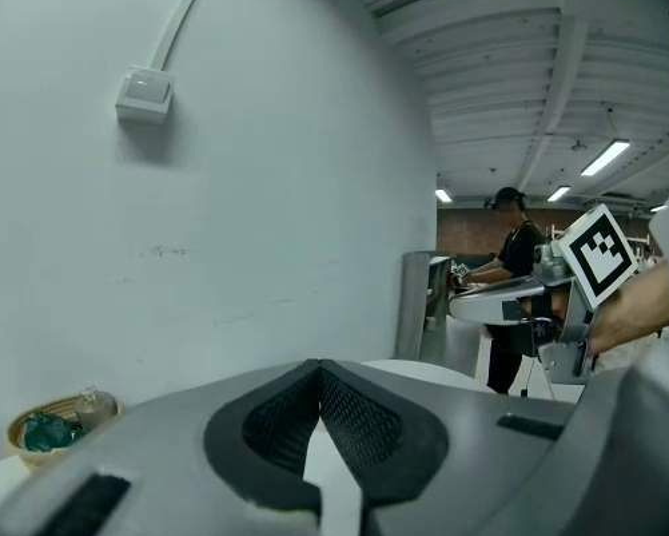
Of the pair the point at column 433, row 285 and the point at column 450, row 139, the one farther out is the point at column 450, row 139.
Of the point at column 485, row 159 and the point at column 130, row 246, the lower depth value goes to the point at column 130, row 246.
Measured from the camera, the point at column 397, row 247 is 104.3 centimetres away.
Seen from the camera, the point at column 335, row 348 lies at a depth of 69.6 centimetres.
